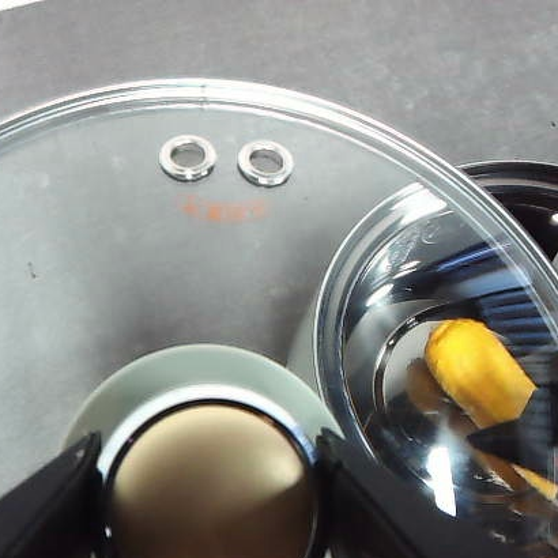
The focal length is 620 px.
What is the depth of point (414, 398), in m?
0.410
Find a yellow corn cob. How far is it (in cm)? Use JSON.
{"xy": [468, 361], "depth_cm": 38.1}
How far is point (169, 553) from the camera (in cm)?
10.7
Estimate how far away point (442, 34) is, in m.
0.583
